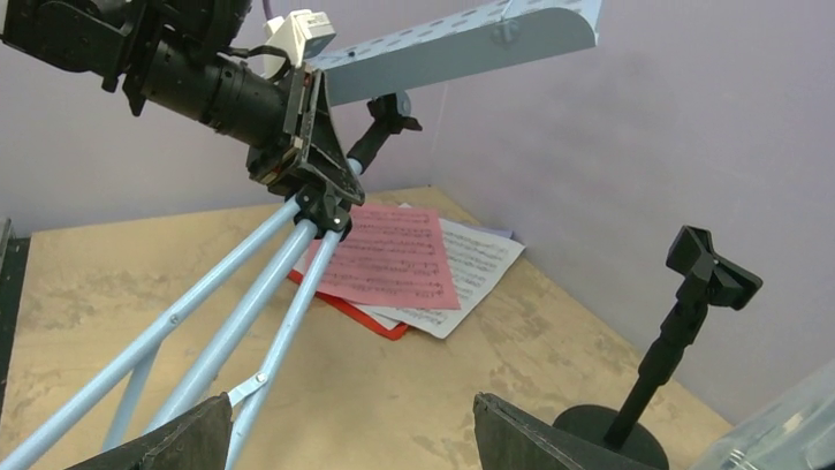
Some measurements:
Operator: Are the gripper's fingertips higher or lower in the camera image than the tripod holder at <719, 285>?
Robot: lower
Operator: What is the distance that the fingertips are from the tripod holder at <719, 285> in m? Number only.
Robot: 0.33
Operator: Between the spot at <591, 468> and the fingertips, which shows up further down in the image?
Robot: the spot at <591, 468>
